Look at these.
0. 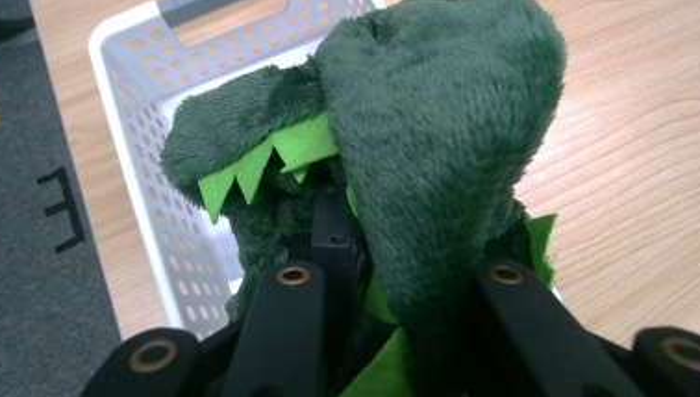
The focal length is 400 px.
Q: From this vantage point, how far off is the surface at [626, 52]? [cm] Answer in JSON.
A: {"answer_cm": 31.0}
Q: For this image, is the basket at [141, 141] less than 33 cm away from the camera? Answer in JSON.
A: {"answer": true}
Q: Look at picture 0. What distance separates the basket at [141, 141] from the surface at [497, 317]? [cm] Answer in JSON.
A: {"answer_cm": 22.9}
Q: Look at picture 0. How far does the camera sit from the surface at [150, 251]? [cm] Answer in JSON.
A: {"answer_cm": 19.5}
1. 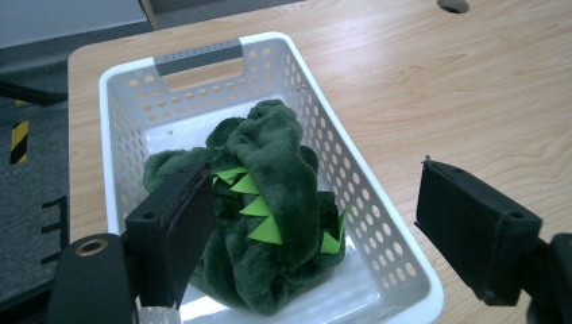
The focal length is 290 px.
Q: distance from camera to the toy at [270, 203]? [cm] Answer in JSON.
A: {"answer_cm": 16.7}
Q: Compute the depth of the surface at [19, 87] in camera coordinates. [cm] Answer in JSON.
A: {"answer_cm": 98.5}
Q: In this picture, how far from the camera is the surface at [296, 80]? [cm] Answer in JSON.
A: {"answer_cm": 27.6}
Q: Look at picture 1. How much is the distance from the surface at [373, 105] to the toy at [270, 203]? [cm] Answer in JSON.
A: {"answer_cm": 21.7}
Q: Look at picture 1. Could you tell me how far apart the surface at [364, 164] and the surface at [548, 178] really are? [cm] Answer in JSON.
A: {"answer_cm": 22.3}
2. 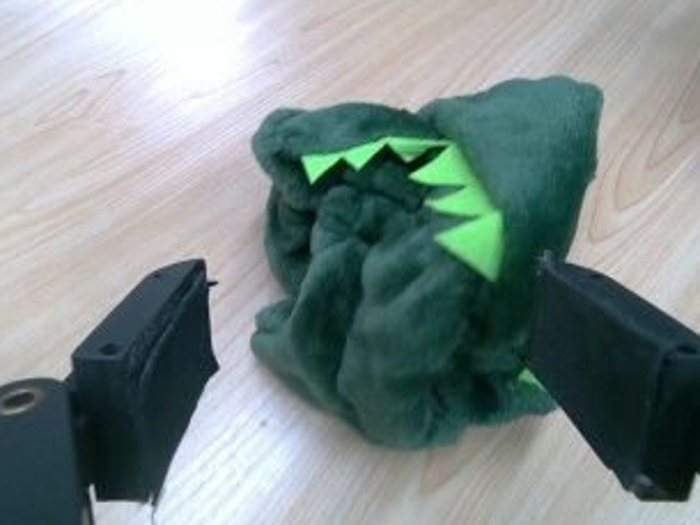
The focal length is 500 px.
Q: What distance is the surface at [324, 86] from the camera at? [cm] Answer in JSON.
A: {"answer_cm": 30.3}
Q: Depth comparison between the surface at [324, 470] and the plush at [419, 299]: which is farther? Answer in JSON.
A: {"answer": "surface at [324, 470]"}
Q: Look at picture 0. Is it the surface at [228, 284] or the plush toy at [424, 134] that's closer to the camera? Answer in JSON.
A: {"answer": "plush toy at [424, 134]"}
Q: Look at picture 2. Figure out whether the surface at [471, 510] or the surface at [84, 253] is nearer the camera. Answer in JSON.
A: {"answer": "surface at [471, 510]"}
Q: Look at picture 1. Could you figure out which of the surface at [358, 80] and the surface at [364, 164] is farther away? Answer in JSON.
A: {"answer": "surface at [358, 80]"}
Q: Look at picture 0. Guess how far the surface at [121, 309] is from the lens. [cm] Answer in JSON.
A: {"answer_cm": 26.1}
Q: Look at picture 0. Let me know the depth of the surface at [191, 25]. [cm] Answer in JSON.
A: {"answer_cm": 30.0}
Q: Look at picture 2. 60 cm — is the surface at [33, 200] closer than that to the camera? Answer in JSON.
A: {"answer": true}
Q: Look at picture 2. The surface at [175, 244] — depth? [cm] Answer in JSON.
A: {"answer_cm": 24.1}
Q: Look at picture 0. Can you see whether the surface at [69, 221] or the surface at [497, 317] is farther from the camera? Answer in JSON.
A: {"answer": "surface at [69, 221]"}
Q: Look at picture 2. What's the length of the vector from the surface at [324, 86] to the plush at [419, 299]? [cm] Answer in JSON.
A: {"answer_cm": 20.1}
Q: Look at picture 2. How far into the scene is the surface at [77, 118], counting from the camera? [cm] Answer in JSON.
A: {"answer_cm": 27.6}
